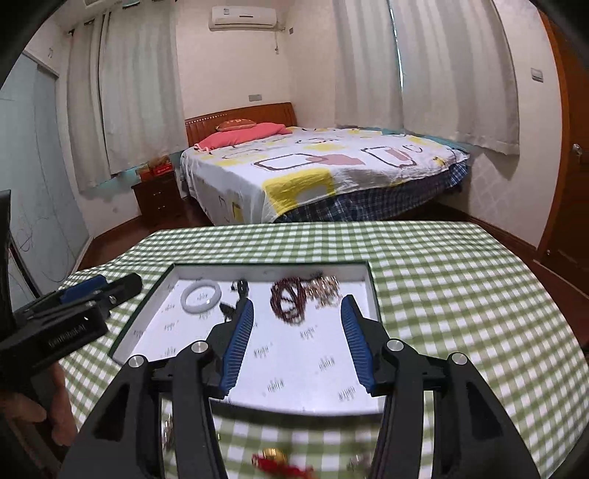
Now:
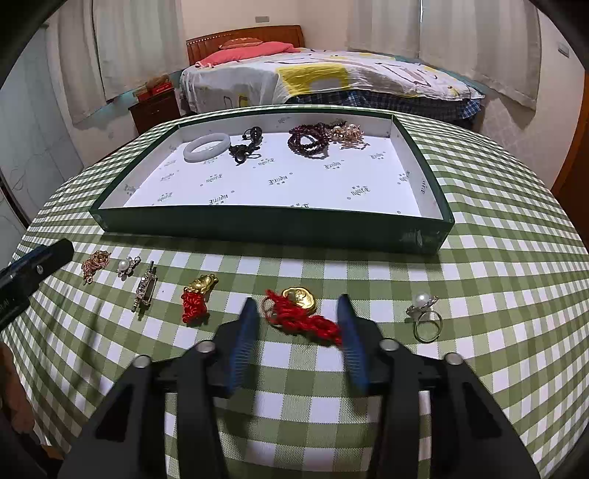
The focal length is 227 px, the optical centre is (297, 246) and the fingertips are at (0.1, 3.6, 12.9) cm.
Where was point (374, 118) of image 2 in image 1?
[349, 267]
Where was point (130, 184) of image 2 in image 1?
[138, 328]
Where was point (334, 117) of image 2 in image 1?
[312, 269]
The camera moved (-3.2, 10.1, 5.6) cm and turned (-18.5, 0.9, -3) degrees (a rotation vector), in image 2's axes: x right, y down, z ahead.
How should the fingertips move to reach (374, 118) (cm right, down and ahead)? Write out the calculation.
Same point in image 1: (349, 267)
Lens distortion: too large to triangulate
Depth by eye ≈ 25.3 cm
Right of the camera ≈ 10.1 cm
Down from the camera ≈ -17.0 cm
Offset = (right, down, depth) - fingertips = (10.1, -17.0, 25.3) - (0.1, 3.6, 12.9) = (10.0, -20.6, 12.4) cm
Between the fingers? no
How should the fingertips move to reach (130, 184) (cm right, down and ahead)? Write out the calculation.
Same point in image 1: (138, 328)
Lens distortion: too large to triangulate
Depth by eye ≈ 22.0 cm
Right of the camera ≈ -21.2 cm
Down from the camera ≈ -7.9 cm
Offset = (right, down, depth) - fingertips = (-21.2, -7.9, 22.0) - (0.1, 3.6, 12.9) = (-21.3, -11.5, 9.1) cm
Between the fingers? no
